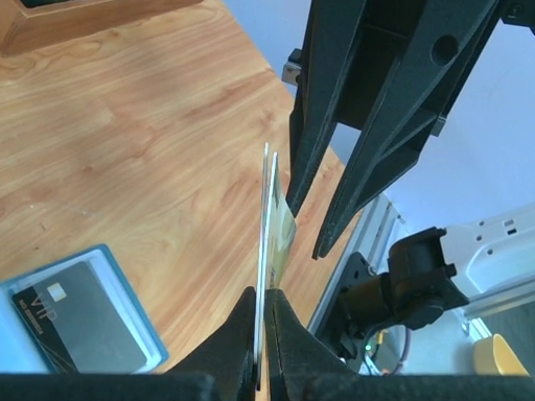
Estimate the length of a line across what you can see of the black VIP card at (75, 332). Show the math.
True size ≈ 5.3 cm
Endpoints: (45, 352), (114, 308)
Size in the image = sqrt((114 - 45)^2 + (352 - 308)^2) = 82 px
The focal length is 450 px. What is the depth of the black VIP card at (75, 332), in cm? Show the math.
Distance = focal length * true size / size in the image = 450 * 5.3 / 82 = 29.1 cm
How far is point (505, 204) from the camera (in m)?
0.739
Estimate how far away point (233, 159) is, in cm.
52.8
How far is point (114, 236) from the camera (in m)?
0.369
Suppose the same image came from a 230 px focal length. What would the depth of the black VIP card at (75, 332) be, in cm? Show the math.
Distance = focal length * true size / size in the image = 230 * 5.3 / 82 = 14.9 cm
